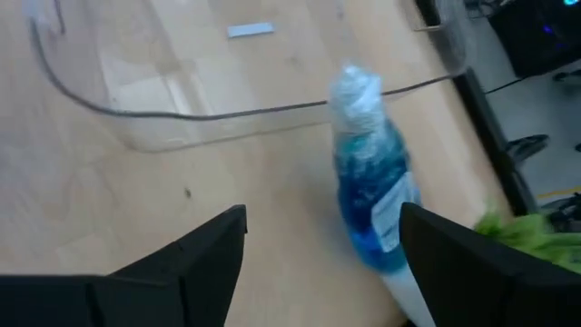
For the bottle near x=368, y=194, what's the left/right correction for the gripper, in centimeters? right: 3.8 centimeters
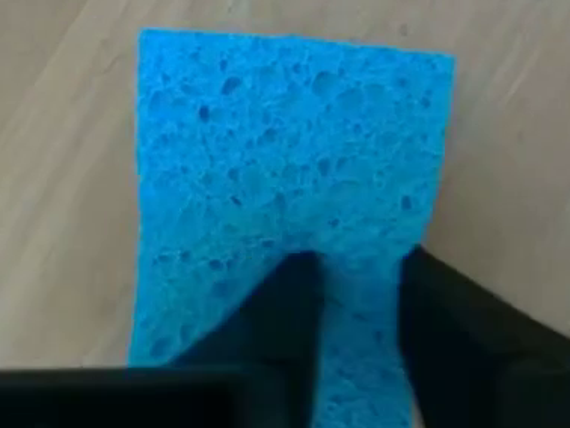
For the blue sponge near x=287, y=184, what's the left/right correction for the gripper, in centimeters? left: 1.3 centimeters
